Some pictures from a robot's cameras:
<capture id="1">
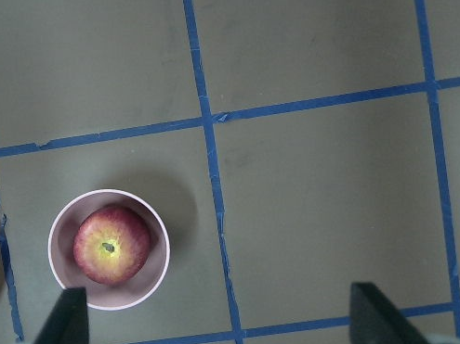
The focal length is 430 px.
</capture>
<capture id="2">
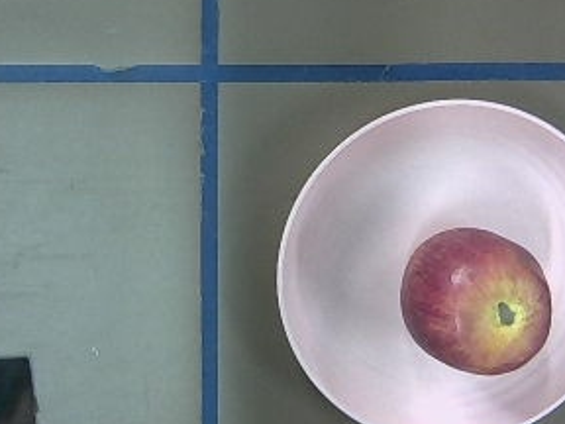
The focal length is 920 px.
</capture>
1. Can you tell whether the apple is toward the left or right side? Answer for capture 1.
Left.
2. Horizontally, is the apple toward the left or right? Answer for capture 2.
Right.
